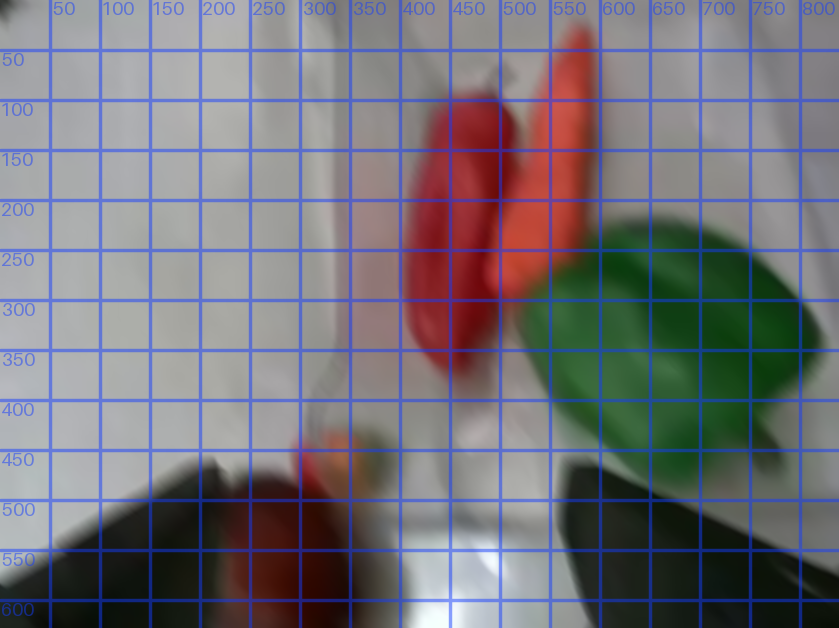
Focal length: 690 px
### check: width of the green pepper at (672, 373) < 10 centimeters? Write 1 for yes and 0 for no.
1

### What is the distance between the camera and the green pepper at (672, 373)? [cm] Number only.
19.2

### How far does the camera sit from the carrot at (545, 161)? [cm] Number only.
26.0

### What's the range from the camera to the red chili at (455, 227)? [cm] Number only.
25.4

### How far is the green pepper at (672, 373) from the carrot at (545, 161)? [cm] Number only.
10.7

